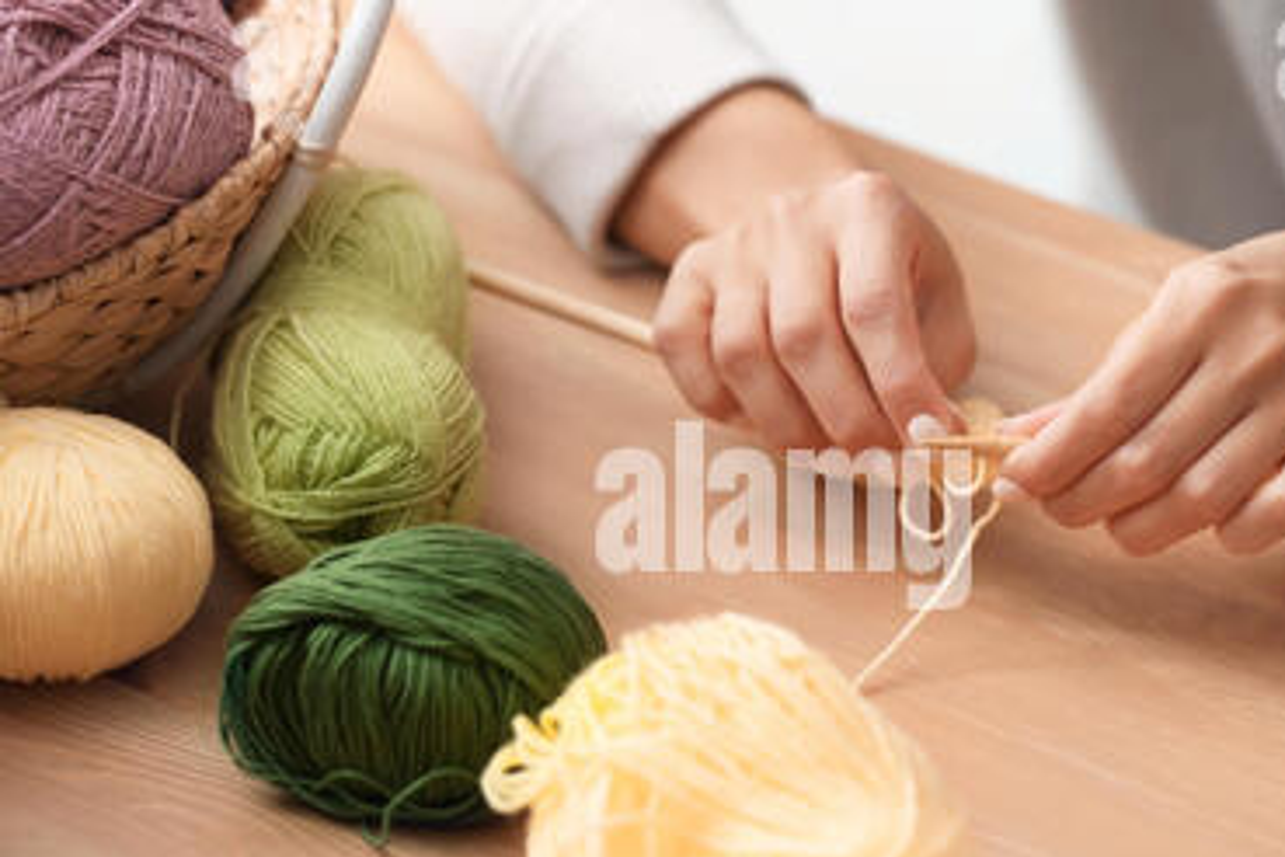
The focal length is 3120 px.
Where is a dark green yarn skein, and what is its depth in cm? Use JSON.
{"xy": [398, 670], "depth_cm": 68.2}
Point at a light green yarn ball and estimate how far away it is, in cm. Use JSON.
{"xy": [349, 381], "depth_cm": 74.6}
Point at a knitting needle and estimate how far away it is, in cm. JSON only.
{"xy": [562, 304], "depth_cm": 85.8}
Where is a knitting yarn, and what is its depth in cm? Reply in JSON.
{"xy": [743, 855], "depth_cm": 62.1}
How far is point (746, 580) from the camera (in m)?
0.78
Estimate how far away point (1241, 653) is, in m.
0.78
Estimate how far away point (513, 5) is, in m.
0.93
